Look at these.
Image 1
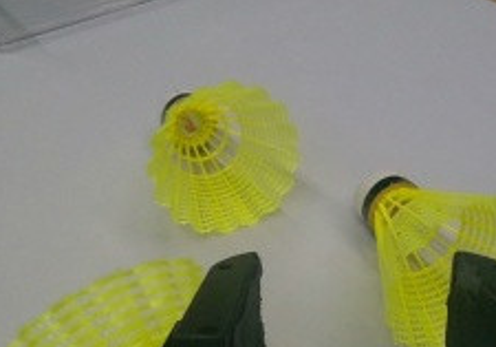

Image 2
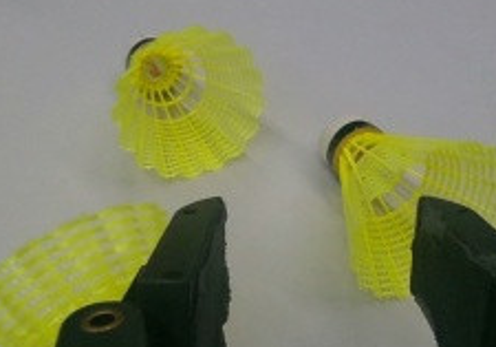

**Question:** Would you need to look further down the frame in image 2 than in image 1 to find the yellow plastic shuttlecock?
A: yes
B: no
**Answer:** B

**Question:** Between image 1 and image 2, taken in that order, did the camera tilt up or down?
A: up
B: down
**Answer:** B

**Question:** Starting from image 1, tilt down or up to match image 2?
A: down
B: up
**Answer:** A

